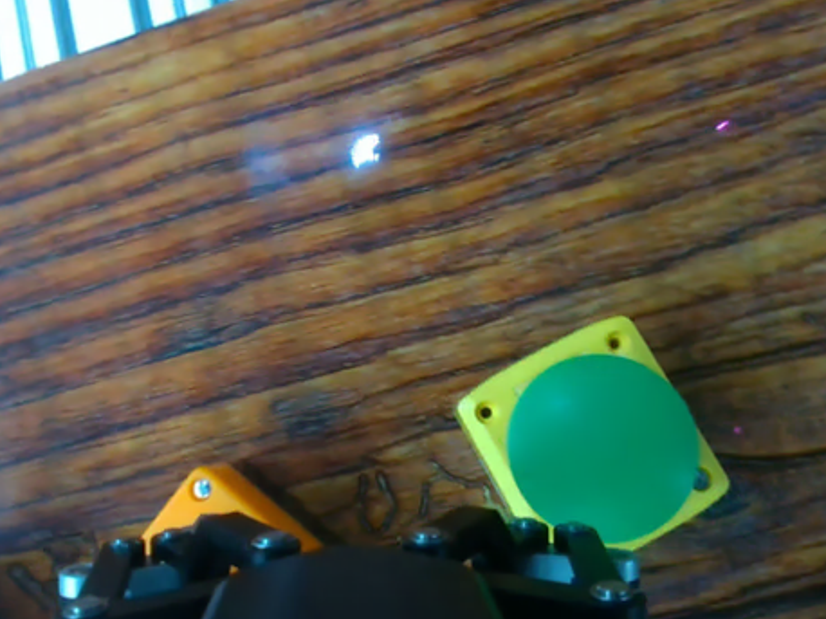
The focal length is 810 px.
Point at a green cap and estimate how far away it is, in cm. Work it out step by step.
Position in the image: (601, 428)
Endpoints: (513, 414), (694, 478)
Size in pixels = √((694 − 513)² + (478 − 414)²) = 192 px
Real size ≈ 6.0 cm
Depth = focal length × real size ÷ size in pixels = 810 × 6.0 ÷ 192 = 25.3 cm
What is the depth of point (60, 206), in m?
0.389
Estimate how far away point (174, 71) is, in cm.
39.2
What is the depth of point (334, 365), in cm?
36.2
